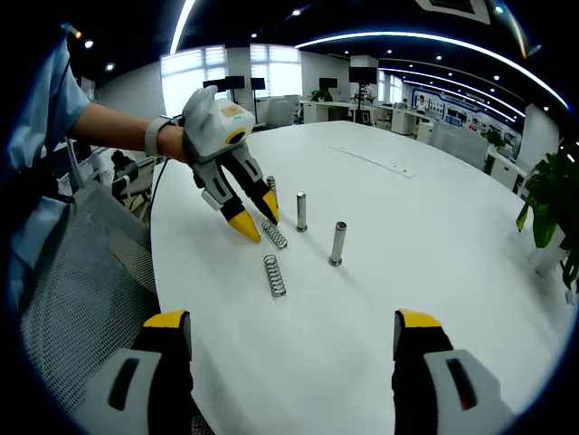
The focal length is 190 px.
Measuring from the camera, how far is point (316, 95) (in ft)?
11.387

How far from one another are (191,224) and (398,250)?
0.342 meters

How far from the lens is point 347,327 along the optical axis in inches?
6.56

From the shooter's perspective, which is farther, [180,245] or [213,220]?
[213,220]

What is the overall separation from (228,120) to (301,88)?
5.727 meters

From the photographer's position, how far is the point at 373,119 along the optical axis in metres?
3.473

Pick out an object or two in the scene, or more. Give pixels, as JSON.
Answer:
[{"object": "light blue sleeve", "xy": [54, 91]}]

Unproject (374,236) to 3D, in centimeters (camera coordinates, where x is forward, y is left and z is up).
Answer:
(26.8, -12.1, -1.9)

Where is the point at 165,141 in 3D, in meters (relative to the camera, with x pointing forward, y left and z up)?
(0.198, 0.173, 0.111)

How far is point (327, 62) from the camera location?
4294 mm

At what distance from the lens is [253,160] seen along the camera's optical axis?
266 millimetres

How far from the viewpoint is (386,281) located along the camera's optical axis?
206 mm

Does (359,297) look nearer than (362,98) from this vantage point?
Yes

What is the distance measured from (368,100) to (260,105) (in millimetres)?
2688

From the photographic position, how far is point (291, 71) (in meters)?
4.047

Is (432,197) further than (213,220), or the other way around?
(432,197)

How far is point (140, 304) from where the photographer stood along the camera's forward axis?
19.1 cm

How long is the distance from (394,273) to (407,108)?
682.9cm
